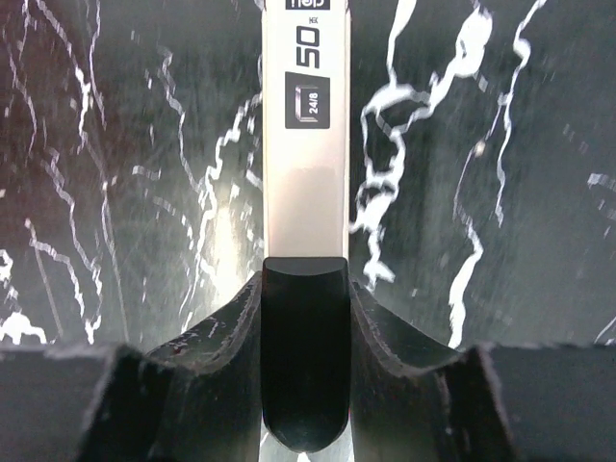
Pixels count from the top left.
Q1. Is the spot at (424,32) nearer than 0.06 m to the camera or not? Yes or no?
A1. no

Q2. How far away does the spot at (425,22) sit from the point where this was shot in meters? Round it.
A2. That's 0.14 m.

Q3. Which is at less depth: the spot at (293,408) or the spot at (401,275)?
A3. The spot at (293,408) is closer.

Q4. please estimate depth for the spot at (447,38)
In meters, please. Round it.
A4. The camera is 0.14 m from the spot at (447,38).

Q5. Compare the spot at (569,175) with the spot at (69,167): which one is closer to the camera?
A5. That would be the spot at (569,175).

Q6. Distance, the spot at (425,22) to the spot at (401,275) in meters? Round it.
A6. I get 0.10 m.

